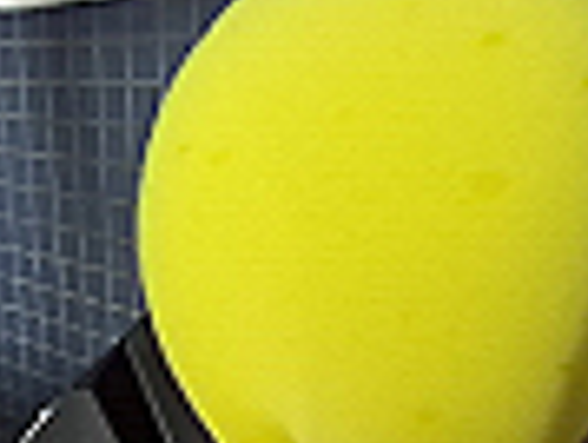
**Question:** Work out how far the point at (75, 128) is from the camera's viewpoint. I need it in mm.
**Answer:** 791 mm

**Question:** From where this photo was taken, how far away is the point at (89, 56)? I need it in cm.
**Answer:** 75.8 cm

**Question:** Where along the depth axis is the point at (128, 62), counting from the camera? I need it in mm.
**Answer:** 723 mm

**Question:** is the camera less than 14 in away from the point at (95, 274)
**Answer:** No

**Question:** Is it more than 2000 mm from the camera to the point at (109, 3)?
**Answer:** No

